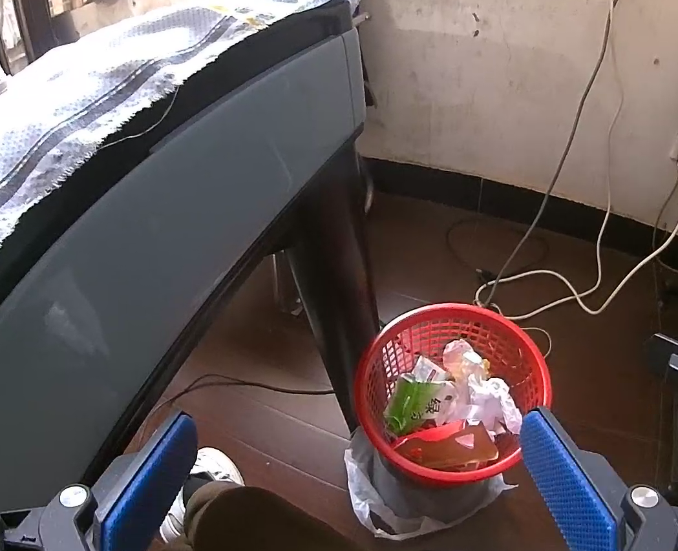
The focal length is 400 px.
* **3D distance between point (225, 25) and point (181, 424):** 15.5cm
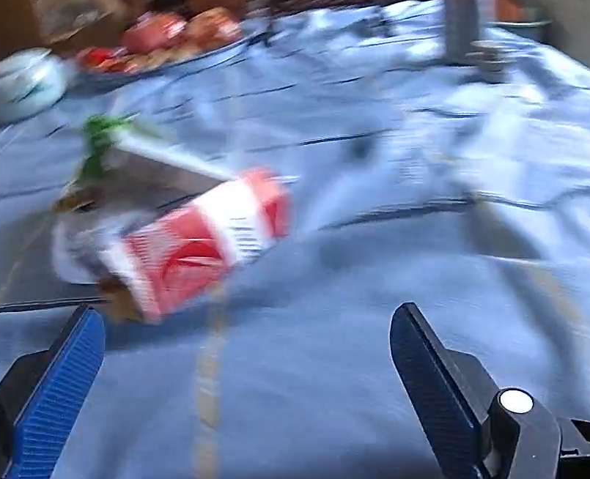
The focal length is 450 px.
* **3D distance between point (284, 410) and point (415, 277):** 10.0cm
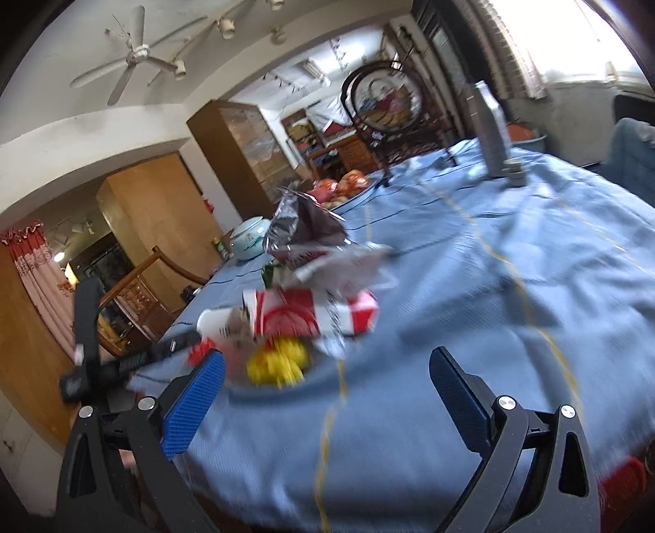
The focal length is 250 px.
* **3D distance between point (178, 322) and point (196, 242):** 213.3cm
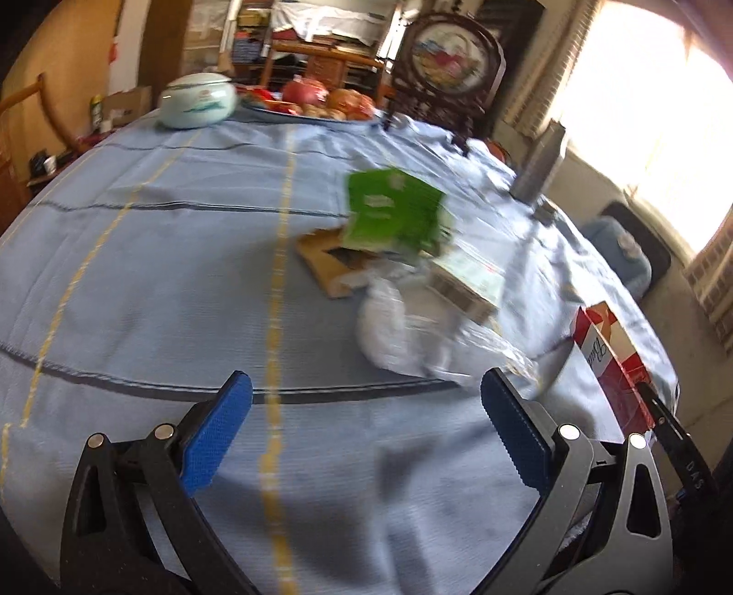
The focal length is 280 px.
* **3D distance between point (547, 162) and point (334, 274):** 50.9cm
